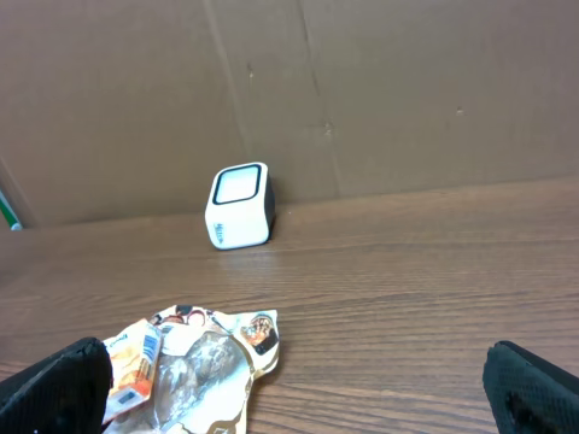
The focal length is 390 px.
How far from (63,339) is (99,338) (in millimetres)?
53

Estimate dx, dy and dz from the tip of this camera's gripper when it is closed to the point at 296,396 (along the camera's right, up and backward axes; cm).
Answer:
(0.3, -10.9, -21.8)

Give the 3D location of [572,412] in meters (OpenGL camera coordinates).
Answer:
(0.048, -0.033, -0.064)

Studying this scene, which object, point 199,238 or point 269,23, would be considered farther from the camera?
point 199,238

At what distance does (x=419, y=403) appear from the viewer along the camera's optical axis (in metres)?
0.279

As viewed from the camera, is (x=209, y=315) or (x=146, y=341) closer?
(x=146, y=341)

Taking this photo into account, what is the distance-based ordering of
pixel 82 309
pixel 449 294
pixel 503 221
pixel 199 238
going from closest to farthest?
pixel 449 294 → pixel 503 221 → pixel 82 309 → pixel 199 238

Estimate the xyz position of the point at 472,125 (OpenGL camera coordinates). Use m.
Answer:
(0.255, 0.127, -0.535)

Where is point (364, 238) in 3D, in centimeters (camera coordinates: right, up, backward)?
(9.9, -2.8, -51.1)

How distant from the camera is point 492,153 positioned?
1.782ft

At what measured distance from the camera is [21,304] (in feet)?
1.911

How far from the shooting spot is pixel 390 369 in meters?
0.313

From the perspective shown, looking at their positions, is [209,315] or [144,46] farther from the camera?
[144,46]

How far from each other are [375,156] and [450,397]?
1.291 ft

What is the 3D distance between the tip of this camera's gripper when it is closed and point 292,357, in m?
0.273

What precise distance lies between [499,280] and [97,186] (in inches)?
30.47

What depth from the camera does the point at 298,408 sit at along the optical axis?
302 millimetres

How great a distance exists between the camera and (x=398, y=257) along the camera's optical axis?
1.478 feet

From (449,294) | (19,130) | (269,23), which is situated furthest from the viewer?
(19,130)

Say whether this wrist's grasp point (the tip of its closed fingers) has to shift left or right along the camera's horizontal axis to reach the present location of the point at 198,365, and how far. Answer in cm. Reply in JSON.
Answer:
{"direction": "left", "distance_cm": 8.0}

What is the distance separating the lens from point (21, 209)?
3.144ft

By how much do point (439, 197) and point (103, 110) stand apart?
61.4cm

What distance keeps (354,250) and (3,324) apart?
48.4 cm

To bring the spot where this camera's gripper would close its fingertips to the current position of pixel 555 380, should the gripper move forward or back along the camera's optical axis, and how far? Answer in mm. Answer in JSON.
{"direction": "back", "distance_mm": 25}

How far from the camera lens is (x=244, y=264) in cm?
52.6

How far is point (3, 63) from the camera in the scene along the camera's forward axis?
76.3 centimetres

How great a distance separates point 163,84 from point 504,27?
51.7 cm
